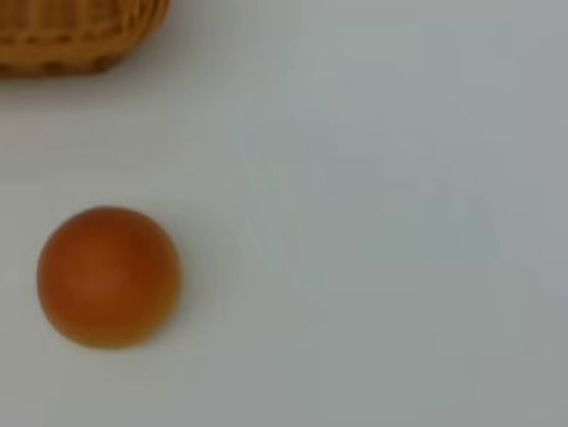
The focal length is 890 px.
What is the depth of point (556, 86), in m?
0.465
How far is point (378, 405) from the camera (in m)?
0.402
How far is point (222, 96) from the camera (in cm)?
46.7
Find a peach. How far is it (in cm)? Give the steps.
Pixel: (109, 275)
Opposite edges: (37, 277), (182, 277)
Apparent size = 182 - 37 = 145 px
Real size: about 6.4 cm
Depth = focal length * real size / apparent size = 890 * 6.4 / 145 = 39.3 cm
